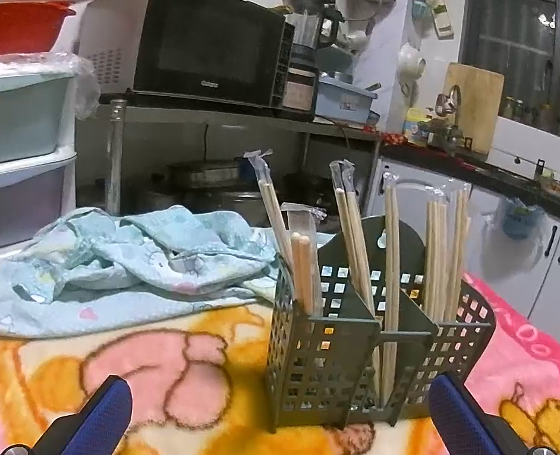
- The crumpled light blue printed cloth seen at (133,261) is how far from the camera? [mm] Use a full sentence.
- The estimated depth of the crumpled light blue printed cloth seen at (133,261) from the camera is 414 mm.
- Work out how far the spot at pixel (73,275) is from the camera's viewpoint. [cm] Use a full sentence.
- The spot at pixel (73,275) is at a depth of 35.3 cm.
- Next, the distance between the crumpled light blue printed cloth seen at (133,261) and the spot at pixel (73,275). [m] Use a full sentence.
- The vector from the crumpled light blue printed cloth seen at (133,261) to the spot at pixel (73,275) has a length of 0.079 m.
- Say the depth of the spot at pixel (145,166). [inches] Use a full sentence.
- The spot at pixel (145,166) has a depth from the camera of 42.8 in.
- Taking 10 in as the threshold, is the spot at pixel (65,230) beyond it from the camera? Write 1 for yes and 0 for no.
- 1
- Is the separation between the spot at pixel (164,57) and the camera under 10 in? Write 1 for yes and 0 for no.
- 0
